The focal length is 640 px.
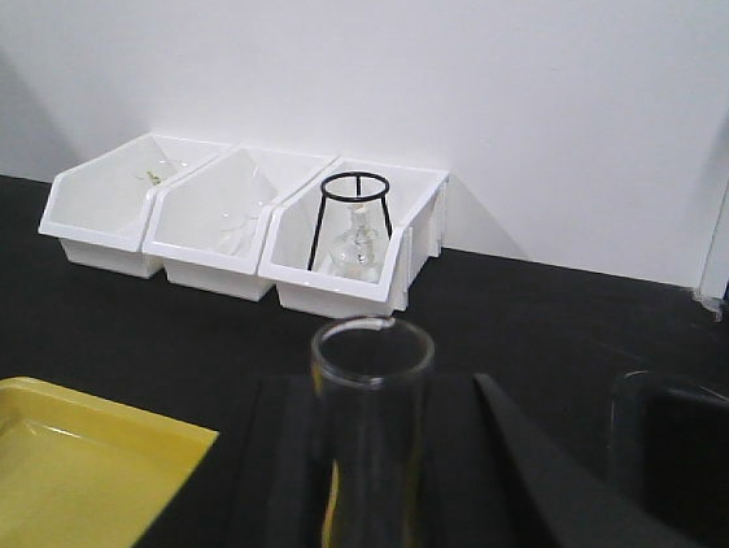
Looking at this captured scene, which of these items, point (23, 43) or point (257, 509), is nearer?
point (257, 509)

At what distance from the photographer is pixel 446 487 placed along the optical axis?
0.09 meters

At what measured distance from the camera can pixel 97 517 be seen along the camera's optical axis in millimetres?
510

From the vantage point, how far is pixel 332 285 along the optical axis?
0.68m

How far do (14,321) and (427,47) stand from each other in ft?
1.89

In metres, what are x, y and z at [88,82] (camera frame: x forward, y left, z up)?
(0.968, 0.418, 0.291)

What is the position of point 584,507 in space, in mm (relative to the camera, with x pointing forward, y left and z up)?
(75, -25, -27)

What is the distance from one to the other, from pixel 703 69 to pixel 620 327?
0.28m

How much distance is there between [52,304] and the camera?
77.6cm

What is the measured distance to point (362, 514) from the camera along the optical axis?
0.09 metres

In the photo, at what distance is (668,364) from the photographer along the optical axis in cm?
65.3

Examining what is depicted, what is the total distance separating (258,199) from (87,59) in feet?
1.09

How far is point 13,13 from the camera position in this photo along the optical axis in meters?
0.96

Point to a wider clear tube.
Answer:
(371, 492)

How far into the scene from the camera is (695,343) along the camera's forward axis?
68.0 centimetres

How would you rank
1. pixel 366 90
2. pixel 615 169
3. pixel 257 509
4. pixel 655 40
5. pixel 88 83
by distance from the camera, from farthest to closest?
pixel 88 83, pixel 366 90, pixel 615 169, pixel 655 40, pixel 257 509

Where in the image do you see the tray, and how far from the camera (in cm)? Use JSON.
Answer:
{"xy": [55, 481], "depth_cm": 54.1}

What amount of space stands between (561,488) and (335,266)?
0.70m

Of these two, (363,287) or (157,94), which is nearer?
(363,287)
